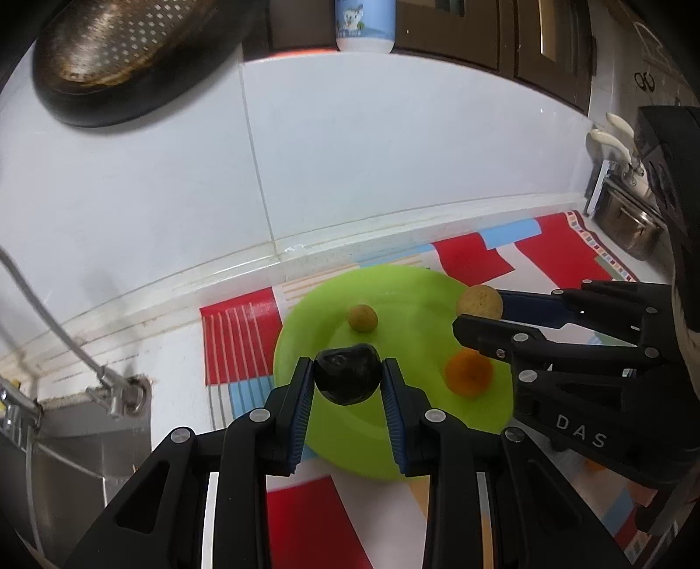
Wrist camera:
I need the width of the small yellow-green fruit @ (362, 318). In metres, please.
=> Approximately 0.029 metres
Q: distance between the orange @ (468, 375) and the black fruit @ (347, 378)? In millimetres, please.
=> Approximately 124 millimetres
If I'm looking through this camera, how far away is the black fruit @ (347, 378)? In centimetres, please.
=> Approximately 10.4 centimetres
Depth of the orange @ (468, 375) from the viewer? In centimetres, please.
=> Approximately 18.2 centimetres
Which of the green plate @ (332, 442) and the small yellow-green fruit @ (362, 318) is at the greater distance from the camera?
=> The small yellow-green fruit
